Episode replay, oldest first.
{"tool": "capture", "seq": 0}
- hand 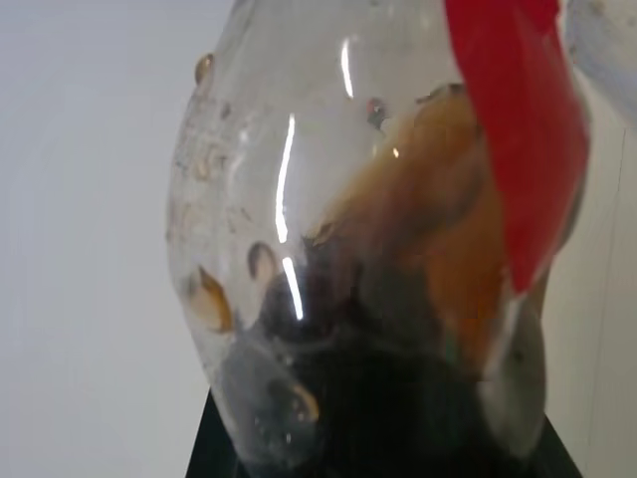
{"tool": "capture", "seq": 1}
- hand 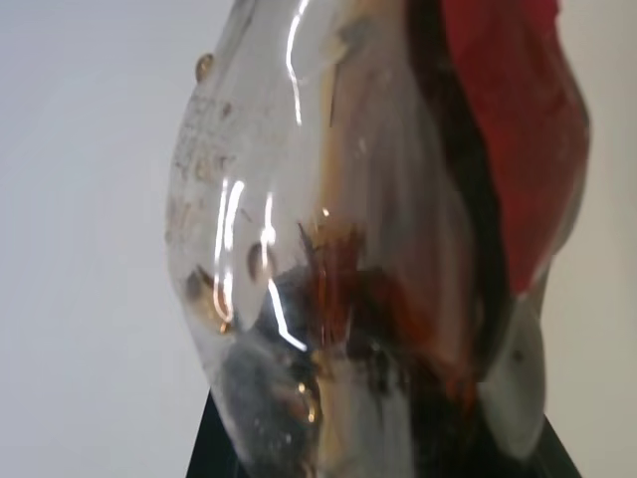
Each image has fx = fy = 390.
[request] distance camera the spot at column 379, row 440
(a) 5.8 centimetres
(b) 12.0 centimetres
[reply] a
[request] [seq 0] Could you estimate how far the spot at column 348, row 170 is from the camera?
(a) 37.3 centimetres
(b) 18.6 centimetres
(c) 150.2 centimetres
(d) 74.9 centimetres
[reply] b
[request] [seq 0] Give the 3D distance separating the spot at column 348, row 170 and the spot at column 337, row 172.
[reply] 0.5 centimetres
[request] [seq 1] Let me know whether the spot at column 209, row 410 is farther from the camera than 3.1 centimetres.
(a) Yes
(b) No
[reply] a
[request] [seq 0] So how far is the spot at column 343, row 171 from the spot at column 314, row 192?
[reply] 1.7 centimetres
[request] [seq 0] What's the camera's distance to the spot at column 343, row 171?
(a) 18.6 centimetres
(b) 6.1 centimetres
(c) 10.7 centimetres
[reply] a
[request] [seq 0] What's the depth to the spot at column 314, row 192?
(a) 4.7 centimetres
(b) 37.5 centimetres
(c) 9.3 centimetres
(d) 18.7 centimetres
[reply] d
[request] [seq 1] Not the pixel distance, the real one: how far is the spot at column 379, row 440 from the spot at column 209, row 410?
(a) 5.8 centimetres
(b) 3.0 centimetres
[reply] b
